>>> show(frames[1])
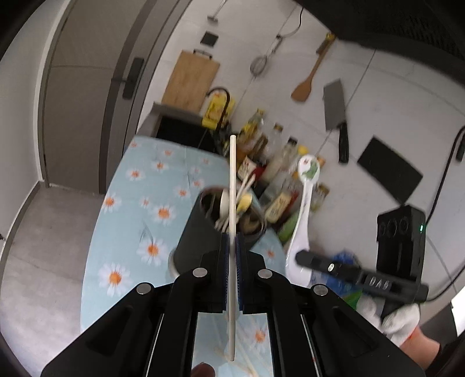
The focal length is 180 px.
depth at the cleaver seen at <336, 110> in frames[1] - 44 cm
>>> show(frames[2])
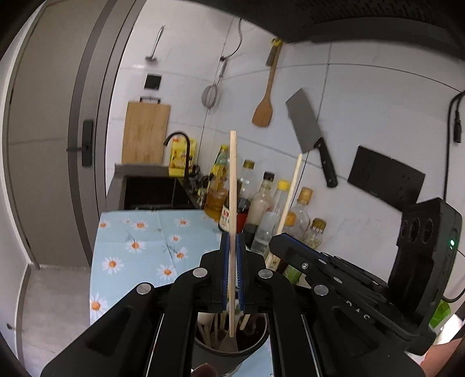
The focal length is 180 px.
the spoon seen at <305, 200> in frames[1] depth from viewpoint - 18 cm
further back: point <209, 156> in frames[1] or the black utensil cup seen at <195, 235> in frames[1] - point <209, 156> in frames[1]
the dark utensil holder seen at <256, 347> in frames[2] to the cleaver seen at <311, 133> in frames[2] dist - 46 cm
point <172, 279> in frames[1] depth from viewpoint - 29 cm
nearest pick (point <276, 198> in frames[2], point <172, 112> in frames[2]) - point <276, 198> in frames[2]
